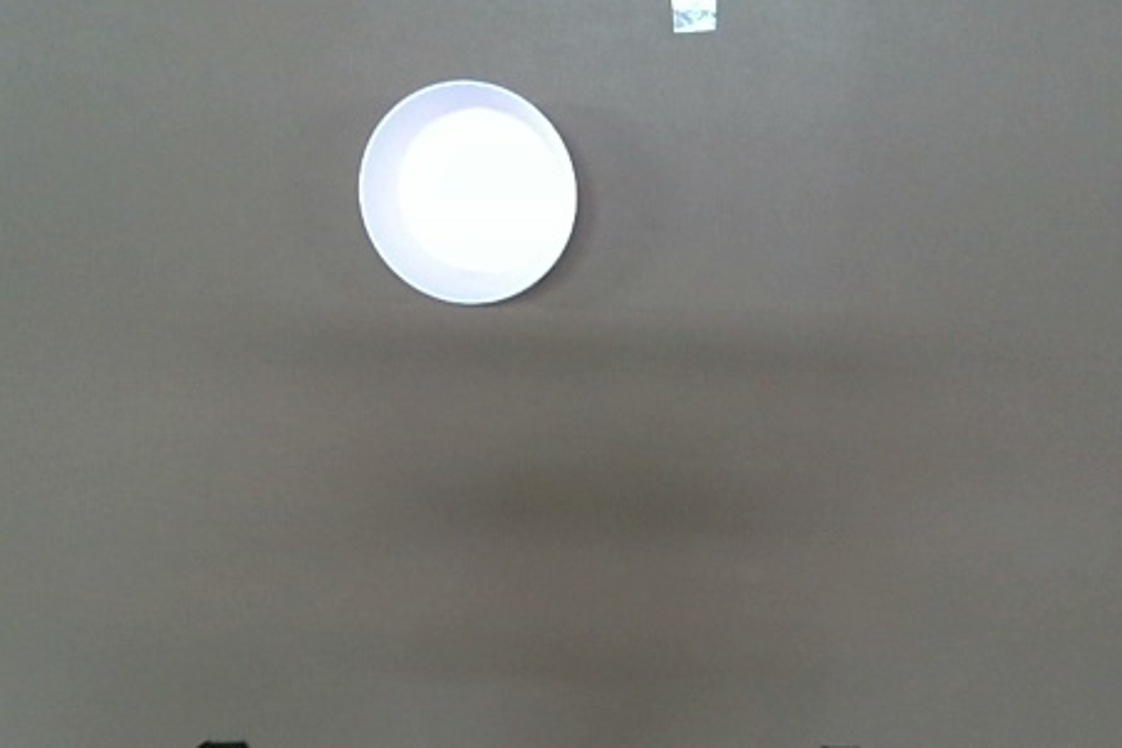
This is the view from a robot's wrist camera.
breadth of the white bowl at <471, 196>: 13cm
estimated depth of the small pale scrap at <694, 1>: 53cm
point-to-point distance the white bowl at <471, 196>–the small pale scrap at <694, 1>: 17cm
